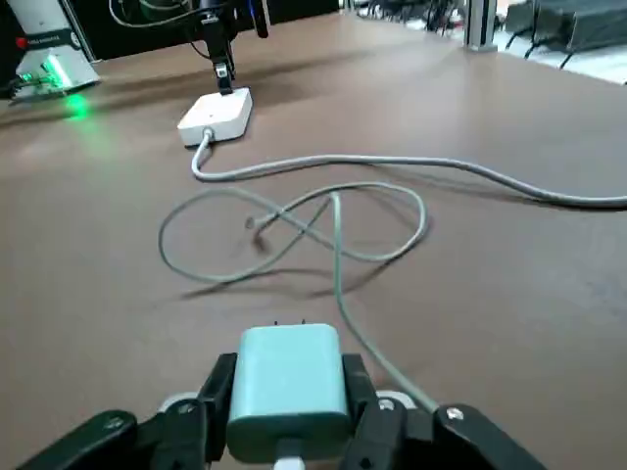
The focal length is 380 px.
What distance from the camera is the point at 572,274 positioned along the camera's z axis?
0.229 metres

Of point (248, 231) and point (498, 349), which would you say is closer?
point (498, 349)

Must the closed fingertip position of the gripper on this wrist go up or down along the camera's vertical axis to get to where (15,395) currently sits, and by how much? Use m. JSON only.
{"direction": "down", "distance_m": 0.039}

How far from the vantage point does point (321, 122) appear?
1.707 feet

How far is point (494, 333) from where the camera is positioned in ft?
0.669

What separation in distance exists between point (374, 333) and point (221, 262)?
13.7 cm

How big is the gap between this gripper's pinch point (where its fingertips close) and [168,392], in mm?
93

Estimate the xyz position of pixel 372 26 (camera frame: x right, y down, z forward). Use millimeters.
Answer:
(178, -645, 1158)

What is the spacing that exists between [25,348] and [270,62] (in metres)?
0.880

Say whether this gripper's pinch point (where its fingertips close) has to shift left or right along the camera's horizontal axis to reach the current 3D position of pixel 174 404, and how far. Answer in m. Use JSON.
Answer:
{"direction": "left", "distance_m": 0.031}

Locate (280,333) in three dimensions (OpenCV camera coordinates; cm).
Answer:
(-1.3, 3.8, 14.8)

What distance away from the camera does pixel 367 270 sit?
261mm

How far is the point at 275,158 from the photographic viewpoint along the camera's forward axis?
0.447 metres

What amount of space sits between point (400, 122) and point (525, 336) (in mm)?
337

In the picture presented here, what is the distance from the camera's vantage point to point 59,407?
210mm

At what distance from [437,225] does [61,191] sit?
452 mm

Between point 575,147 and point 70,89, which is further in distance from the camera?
point 70,89

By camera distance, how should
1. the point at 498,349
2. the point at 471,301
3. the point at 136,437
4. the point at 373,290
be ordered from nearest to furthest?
the point at 136,437, the point at 498,349, the point at 471,301, the point at 373,290

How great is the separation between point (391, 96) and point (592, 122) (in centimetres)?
26.6

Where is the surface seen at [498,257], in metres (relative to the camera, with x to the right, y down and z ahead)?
(0.122, 0.014, 0.251)

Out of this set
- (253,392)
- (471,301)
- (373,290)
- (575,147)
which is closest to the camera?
(253,392)

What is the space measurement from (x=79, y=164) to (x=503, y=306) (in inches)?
22.62

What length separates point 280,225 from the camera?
12.83 inches

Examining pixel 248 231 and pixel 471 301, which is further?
pixel 248 231

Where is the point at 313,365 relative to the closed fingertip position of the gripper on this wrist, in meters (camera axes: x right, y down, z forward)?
(0.008, -0.009, -0.023)

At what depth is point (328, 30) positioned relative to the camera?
1252 millimetres

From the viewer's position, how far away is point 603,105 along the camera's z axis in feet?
1.386
